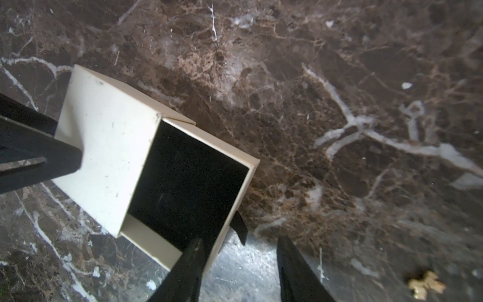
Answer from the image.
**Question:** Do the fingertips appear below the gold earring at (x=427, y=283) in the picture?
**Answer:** no

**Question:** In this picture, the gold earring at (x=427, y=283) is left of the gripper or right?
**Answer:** right

